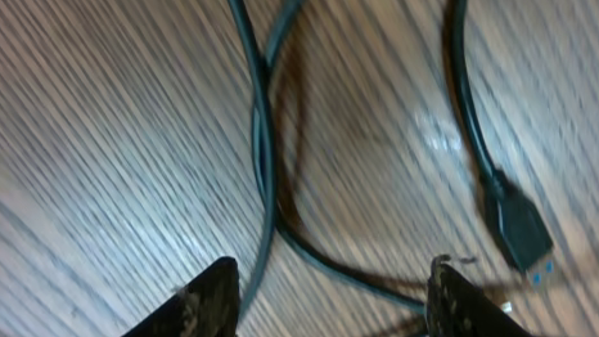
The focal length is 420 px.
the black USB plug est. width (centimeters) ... 1.7
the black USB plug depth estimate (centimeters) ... 14.1
